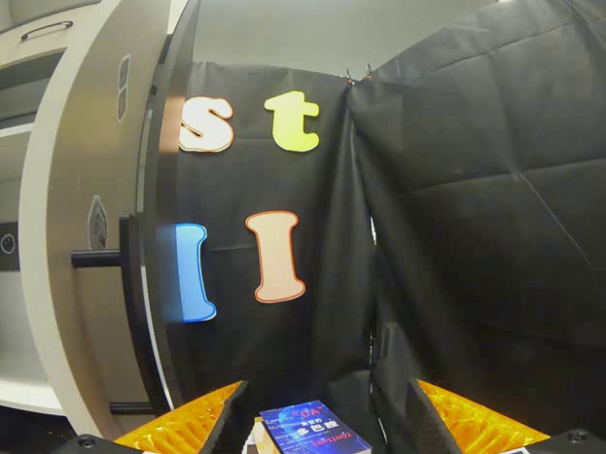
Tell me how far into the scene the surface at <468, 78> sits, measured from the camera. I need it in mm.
623 mm.
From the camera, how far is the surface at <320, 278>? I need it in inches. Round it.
41 in.
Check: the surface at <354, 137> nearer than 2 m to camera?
Yes.
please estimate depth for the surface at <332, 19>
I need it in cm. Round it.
115 cm.
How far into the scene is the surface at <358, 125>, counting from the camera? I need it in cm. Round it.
107 cm.
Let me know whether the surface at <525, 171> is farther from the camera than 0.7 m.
No.
